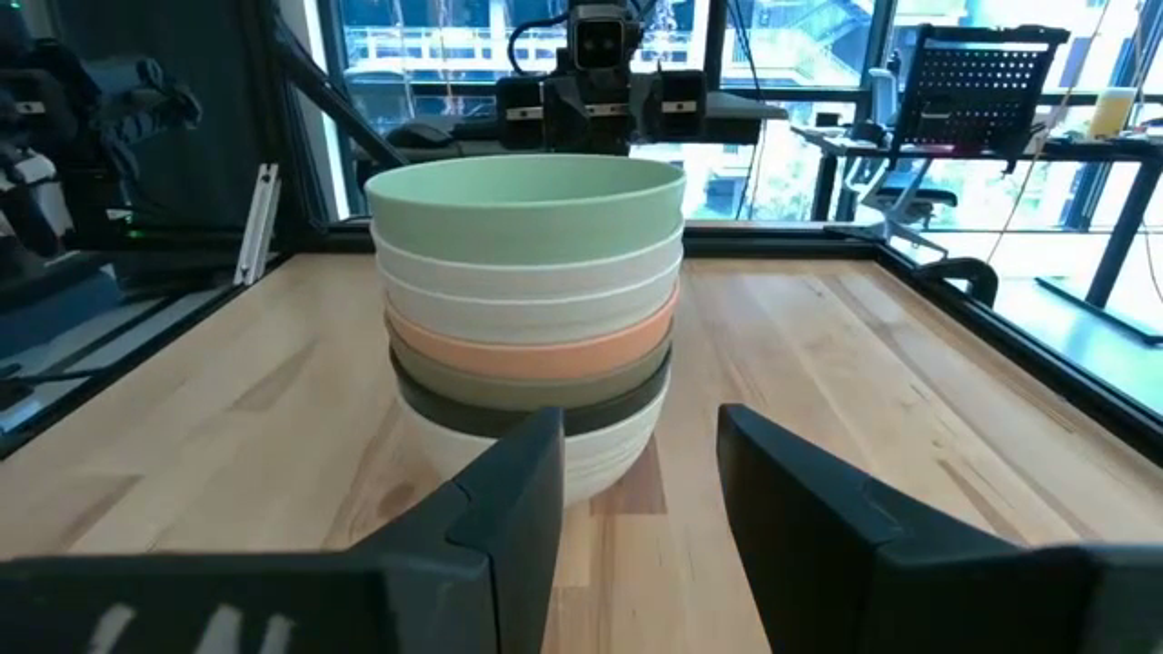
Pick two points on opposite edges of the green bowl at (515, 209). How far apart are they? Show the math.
True span ≈ 12.9 cm
Edges: (371, 208), (680, 208)
Apparent span = 680 - 371 = 309 px
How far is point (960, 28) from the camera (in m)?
2.109
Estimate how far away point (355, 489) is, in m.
0.344
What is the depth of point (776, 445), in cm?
8.6
